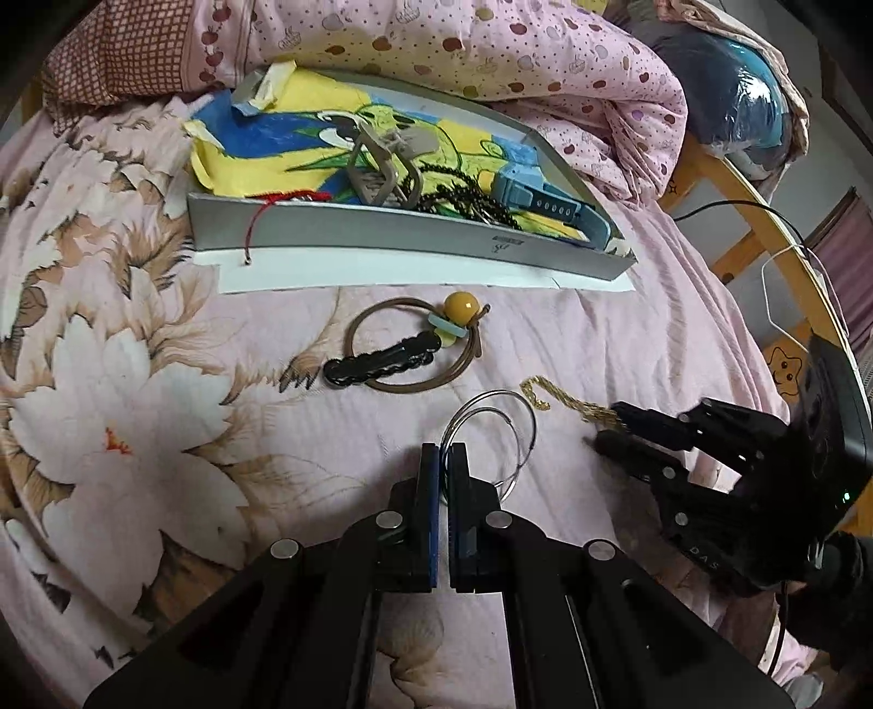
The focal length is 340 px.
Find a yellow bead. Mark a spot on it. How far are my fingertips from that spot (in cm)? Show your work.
Where the fingertips would meet: pixel (437, 455), depth ≈ 13.1 cm
Yellow bead: pixel (462, 304), depth ≈ 16.4 cm
Forward = object depth − fingertip depth = 16.4 − 13.1 = 3.3 cm
Right of the fingertips ≈ 1.2 cm
Down from the fingertips ≈ -6.6 cm
Straight-line distance = √(forward² + right² + down²) = √(3.3² + 1.2² + (-6.6)²) = 7.5 cm
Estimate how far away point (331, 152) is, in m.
0.210
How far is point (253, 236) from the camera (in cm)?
14.1
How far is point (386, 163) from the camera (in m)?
0.169
